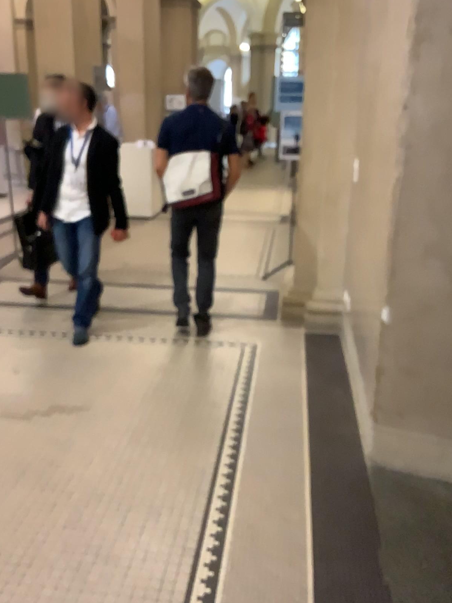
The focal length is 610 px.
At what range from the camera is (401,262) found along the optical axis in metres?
2.53

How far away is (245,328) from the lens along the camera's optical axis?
453cm

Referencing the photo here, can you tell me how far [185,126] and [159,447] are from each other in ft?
6.76

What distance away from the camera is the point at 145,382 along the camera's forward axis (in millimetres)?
3604

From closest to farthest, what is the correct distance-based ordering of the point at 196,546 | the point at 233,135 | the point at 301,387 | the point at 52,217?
the point at 196,546 → the point at 301,387 → the point at 233,135 → the point at 52,217

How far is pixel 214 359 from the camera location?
396 cm

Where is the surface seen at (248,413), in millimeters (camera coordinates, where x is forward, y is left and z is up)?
(3277, -117, -597)

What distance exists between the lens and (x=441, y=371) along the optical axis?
2.59 m

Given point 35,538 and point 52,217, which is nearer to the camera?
point 35,538

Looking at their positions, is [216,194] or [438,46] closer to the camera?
[438,46]

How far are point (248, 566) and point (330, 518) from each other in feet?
1.42

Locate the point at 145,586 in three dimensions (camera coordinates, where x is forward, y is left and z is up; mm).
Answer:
(2069, 271, -962)

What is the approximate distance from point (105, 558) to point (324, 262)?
2861 mm

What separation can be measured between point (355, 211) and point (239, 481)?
2.02 m

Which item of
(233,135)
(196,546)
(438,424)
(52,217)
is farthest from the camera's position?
(52,217)

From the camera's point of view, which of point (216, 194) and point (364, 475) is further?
point (216, 194)

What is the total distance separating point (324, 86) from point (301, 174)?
65 cm

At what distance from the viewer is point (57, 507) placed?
2.46 metres

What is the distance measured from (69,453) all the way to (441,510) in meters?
1.64

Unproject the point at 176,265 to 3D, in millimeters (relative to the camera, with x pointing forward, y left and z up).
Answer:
(4328, 347, 253)

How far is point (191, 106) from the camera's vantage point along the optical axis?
3.99 meters

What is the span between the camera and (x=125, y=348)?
13.5ft

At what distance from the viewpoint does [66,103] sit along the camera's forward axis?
13.0 ft
